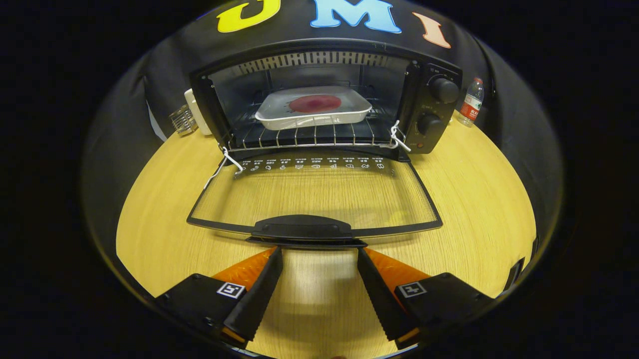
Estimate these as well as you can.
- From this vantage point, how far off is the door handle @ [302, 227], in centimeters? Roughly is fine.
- 13 cm
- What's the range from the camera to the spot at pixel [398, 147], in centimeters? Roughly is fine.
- 18 cm
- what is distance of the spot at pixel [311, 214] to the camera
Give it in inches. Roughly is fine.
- 7 in
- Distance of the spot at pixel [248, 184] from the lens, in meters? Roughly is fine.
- 0.21 m
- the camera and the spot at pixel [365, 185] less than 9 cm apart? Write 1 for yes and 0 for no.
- 0
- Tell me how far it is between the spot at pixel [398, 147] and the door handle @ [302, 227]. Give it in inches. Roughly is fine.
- 6 in
